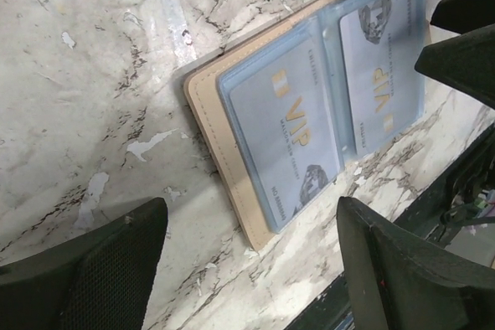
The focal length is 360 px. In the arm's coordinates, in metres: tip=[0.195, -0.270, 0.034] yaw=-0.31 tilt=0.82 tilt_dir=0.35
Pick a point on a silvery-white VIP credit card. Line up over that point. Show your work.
Silvery-white VIP credit card: at (279, 98)
Spot straight below the gripper: (220, 185)
Offset right in the image ≈ 0.032 m
Offset up in the image ≈ 0.035 m
Image right, in the arm's axes = (cos(yaw), sin(yaw)) = (cos(-0.31), sin(-0.31)) = (0.952, -0.305)
Image up, in the arm's axes = (-sin(yaw), cos(yaw)) = (0.305, 0.952)
Move = offset right × image right + offset up × image up = 0.032 × (0.952, -0.305) + 0.035 × (0.305, 0.952) = (0.041, 0.024) m
New position = tip + move = (0.195, -0.270) + (0.041, 0.024) = (0.236, -0.246) m
Length of the move = √(0.041² + 0.024²) = 0.048 m
Lined up to begin with (within 0.02 m)? 0.048 ≥ 0.02, so no
